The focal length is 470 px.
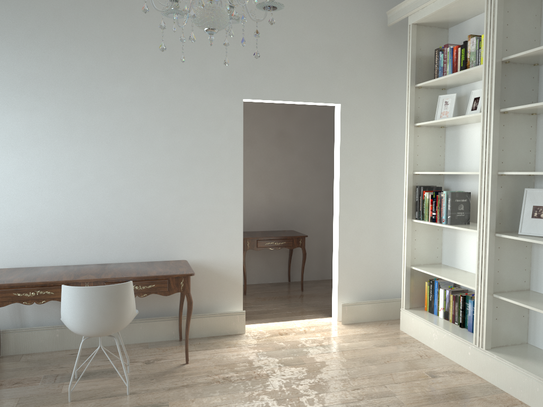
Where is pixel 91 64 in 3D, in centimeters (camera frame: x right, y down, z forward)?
(-139, -107, 364)

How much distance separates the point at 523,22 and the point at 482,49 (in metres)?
0.33

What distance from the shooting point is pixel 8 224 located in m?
3.54

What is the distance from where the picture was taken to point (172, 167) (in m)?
3.86

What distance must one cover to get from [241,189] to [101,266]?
1.28 meters

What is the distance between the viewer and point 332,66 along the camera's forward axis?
13.8 ft

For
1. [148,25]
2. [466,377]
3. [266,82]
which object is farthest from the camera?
[266,82]

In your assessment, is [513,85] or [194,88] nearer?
[513,85]

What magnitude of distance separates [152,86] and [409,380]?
2904 mm

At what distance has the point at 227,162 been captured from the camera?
3988 mm

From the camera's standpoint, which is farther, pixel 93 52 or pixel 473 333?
pixel 93 52

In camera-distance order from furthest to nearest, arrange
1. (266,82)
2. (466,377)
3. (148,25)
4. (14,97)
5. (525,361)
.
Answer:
(266,82), (148,25), (14,97), (466,377), (525,361)

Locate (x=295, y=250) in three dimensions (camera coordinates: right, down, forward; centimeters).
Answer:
(31, 59, 595)

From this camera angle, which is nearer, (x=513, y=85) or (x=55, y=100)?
(x=513, y=85)

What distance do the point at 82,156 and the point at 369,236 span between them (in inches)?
102

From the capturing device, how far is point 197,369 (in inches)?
130

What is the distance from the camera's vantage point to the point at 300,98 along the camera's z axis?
4136 mm

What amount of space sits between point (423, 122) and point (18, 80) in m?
3.25

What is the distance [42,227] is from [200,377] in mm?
1682

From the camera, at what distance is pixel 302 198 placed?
593 cm

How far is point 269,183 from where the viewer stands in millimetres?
5795

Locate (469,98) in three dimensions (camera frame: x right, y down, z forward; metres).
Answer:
(1.61, -0.86, 3.83)

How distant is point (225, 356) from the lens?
352 cm
